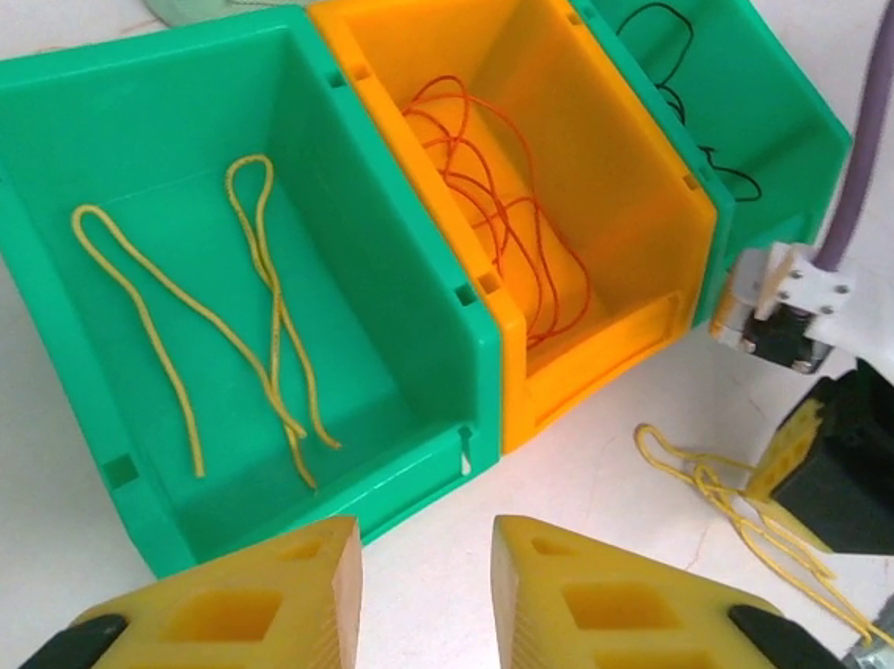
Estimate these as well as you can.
gripper approach distance the yellow bin @ (622, 208) - 8.1 inches
required lateral move for the yellow bin @ (622, 208) - right
